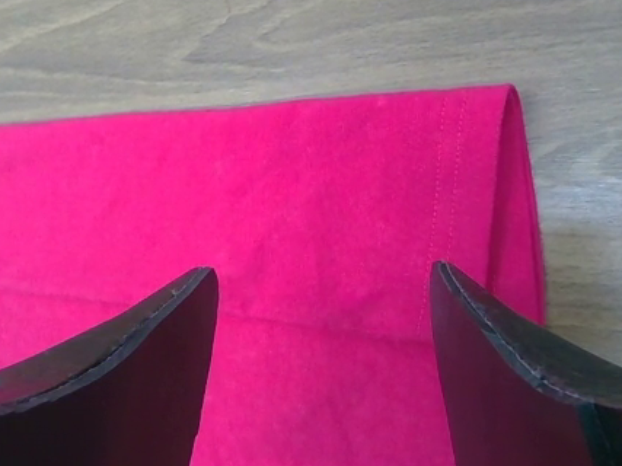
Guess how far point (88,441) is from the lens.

0.078 meters

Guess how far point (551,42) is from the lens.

0.203 meters

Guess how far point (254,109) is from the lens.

0.248 meters

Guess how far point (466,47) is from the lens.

0.216 meters

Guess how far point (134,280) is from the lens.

0.266 meters

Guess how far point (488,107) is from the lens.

0.199 meters

